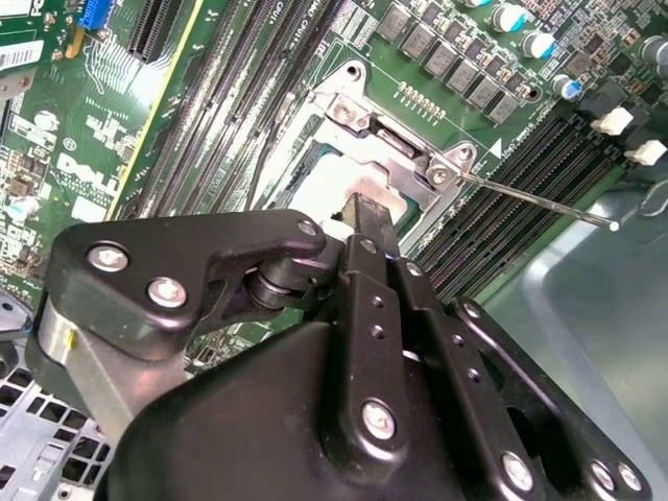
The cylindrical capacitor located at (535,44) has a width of 1cm.
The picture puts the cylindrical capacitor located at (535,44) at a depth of 14cm.
